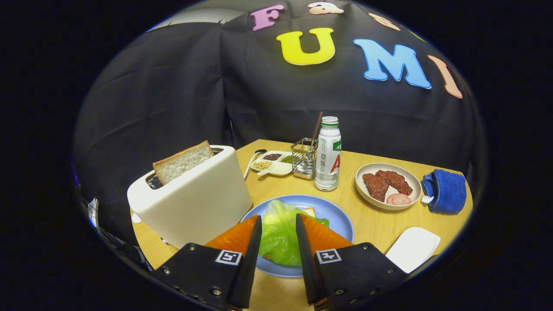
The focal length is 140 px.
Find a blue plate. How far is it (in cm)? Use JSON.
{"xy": [339, 218], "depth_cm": 22.4}
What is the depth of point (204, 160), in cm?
20.9
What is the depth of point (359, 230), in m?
0.20
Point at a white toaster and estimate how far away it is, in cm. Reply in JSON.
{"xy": [190, 205], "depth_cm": 15.3}
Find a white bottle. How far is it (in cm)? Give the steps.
Location: (327, 155)
Opposite edges: (316, 152), (340, 154)
Apparent size = √((340 − 316)² + (154 − 152)²) = 24 px
Physical size ≈ 5.5 cm
Distance = focal length × physical size ÷ apparent size = 140 × 5.5 ÷ 24 = 32.1 cm
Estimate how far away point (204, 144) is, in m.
0.21
